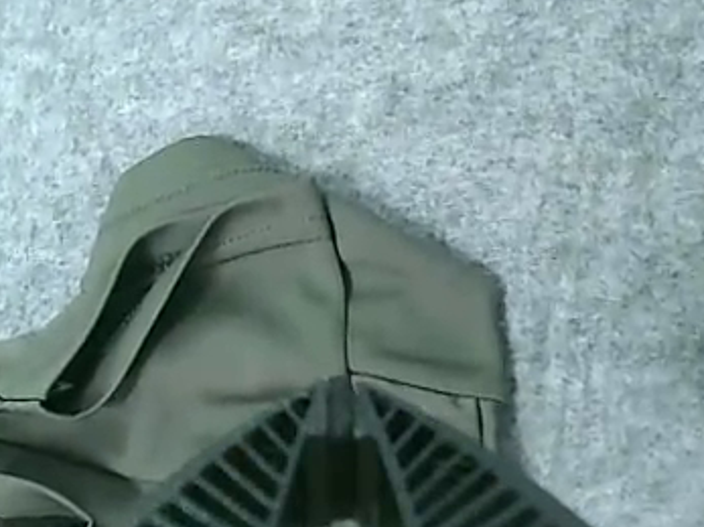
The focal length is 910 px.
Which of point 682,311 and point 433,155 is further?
point 433,155

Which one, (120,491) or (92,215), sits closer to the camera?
(120,491)

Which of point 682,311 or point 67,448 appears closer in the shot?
point 682,311

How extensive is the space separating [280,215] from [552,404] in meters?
0.09

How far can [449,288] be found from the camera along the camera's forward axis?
0.807ft

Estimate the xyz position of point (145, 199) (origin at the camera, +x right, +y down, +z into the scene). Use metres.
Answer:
(-0.062, -0.019, 0.280)

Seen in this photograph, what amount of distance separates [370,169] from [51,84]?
0.12 m

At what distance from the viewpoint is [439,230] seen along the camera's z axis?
25.9 cm

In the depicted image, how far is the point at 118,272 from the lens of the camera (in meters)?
0.27

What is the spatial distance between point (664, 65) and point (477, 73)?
5.3 cm

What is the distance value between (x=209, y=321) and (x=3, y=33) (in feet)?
0.48

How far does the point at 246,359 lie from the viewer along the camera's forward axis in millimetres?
258

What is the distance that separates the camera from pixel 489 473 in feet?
0.35

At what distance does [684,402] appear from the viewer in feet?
0.74

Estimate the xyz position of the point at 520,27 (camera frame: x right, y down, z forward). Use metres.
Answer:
(0.049, -0.069, 0.263)

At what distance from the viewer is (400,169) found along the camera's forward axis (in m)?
0.27

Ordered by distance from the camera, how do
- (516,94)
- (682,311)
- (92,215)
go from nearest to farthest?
(682,311) < (516,94) < (92,215)

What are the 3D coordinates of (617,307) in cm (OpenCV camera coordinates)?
(7.0, 1.2, 23.8)

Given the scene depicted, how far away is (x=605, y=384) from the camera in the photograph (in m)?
0.23

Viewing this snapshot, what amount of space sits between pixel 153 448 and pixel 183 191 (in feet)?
0.25

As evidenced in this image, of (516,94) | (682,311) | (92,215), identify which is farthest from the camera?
(92,215)

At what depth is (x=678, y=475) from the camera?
0.22m
